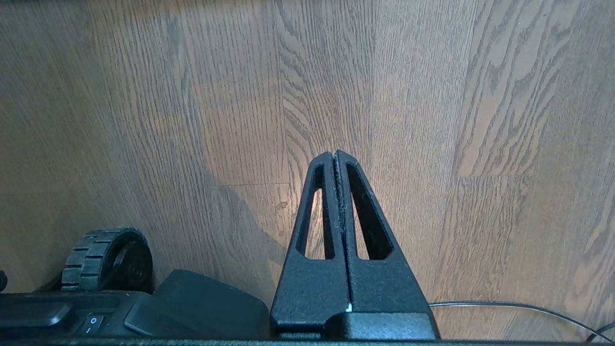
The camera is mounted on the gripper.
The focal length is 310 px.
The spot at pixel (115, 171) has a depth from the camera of 485 millimetres.
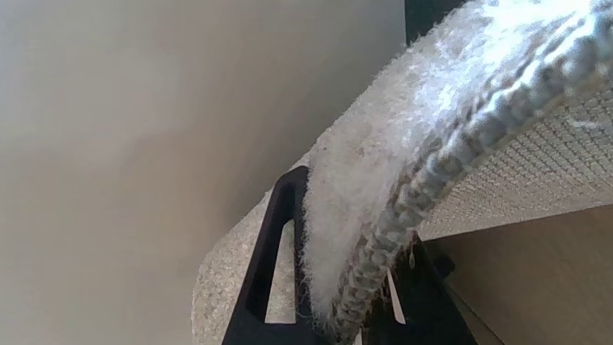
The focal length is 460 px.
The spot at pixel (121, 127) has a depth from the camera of 192 millimetres.
